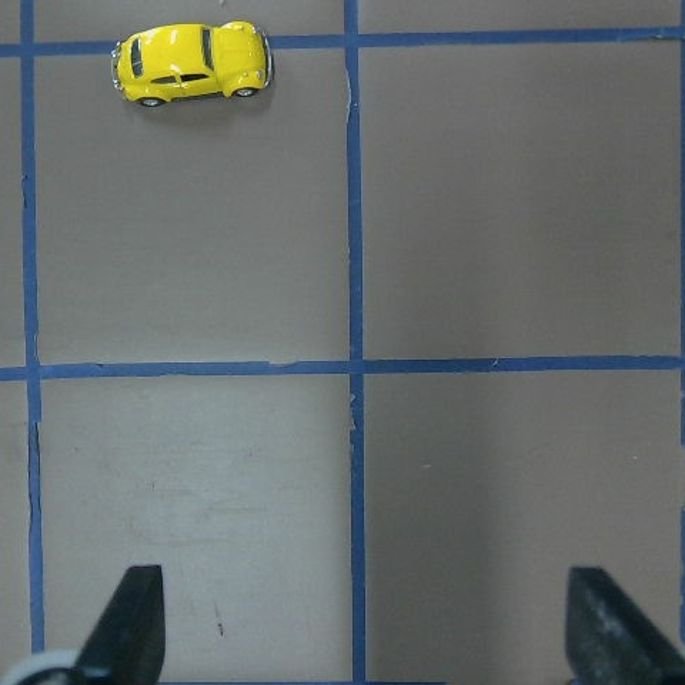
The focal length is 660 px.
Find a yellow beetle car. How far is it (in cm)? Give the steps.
Pixel: (164, 64)
Edges: (111, 71), (270, 54)
Size in pixels = √((270 - 111)² + (71 - 54)²) = 160 px
Real size ≈ 11.4 cm
Distance = focal length × real size / size in pixels = 660 × 11.4 / 160 = 47.0 cm
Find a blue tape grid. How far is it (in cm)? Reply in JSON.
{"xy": [357, 367], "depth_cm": 48.9}
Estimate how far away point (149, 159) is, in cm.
49.1
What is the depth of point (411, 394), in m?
0.488
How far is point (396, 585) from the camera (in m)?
0.491
